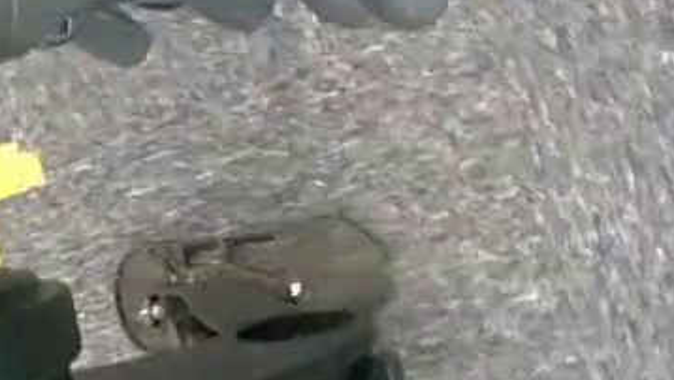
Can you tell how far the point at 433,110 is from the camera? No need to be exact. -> roughly 50 centimetres
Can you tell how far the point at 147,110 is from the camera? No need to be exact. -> roughly 53 centimetres
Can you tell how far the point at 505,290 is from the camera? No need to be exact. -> roughly 50 centimetres
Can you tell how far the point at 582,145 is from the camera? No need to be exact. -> roughly 49 centimetres
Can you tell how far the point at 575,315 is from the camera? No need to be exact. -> roughly 49 centimetres
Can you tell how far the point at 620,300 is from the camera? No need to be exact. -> roughly 49 centimetres
